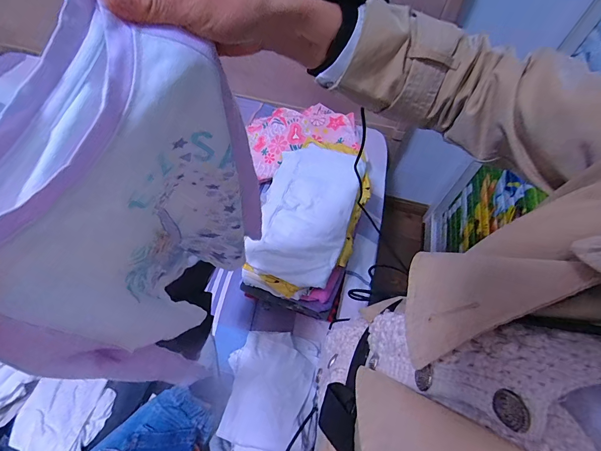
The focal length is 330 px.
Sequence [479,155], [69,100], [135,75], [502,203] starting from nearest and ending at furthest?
[69,100] → [135,75] → [479,155] → [502,203]

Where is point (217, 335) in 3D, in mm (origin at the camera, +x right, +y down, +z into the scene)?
(-198, 263, 799)

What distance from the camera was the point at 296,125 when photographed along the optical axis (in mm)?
986

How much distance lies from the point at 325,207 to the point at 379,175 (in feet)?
1.33

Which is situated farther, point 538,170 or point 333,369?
point 333,369

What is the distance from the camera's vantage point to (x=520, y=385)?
0.606ft

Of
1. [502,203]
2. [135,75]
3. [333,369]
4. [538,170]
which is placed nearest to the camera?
[135,75]

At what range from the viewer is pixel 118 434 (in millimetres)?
572

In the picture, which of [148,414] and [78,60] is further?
[148,414]

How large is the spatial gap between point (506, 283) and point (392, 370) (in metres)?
0.14

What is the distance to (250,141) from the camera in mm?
1033

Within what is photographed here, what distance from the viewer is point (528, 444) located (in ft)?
0.59

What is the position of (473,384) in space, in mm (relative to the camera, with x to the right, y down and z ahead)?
(113, 104, 218)

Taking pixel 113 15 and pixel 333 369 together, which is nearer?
pixel 113 15

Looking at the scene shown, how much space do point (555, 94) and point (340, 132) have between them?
0.78 m

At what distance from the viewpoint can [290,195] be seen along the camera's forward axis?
783mm

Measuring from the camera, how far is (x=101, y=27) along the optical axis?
0.20 m

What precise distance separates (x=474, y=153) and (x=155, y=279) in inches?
16.99

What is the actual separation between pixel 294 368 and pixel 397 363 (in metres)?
0.45

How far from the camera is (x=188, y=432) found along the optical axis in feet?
1.99

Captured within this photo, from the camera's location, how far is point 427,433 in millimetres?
215

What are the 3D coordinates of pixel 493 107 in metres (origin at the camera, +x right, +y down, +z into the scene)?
(0.171, -0.104, 0.296)

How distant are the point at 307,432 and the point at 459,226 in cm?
94.9
